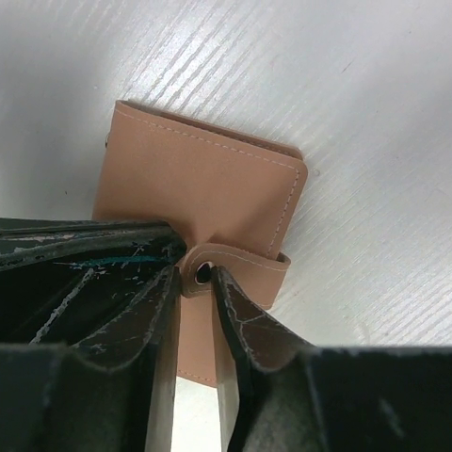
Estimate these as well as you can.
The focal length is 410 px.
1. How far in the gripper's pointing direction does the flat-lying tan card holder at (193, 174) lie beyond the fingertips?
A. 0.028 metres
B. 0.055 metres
A
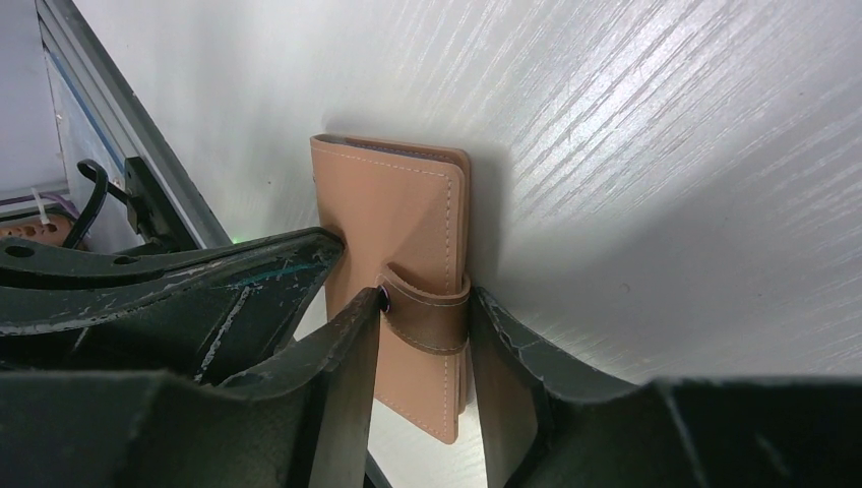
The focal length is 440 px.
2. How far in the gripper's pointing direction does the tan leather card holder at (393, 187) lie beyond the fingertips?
0.023 metres
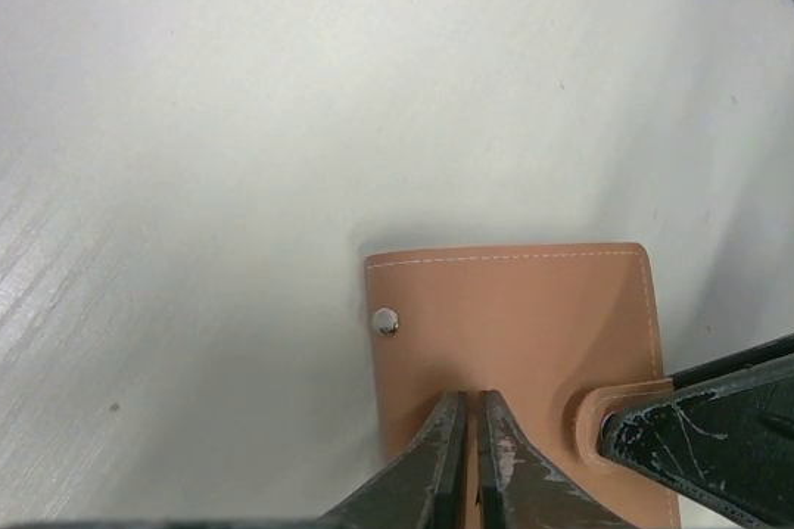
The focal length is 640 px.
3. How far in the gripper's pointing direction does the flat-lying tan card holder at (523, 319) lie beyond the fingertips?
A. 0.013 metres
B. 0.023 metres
B
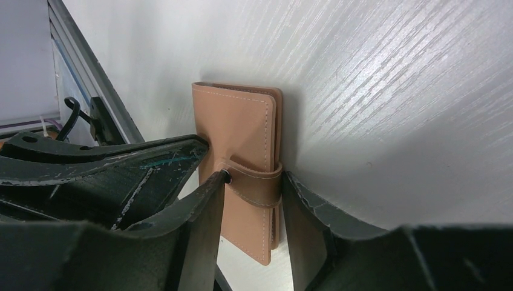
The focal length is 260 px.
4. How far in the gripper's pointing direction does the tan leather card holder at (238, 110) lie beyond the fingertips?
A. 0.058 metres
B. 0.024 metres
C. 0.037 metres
B
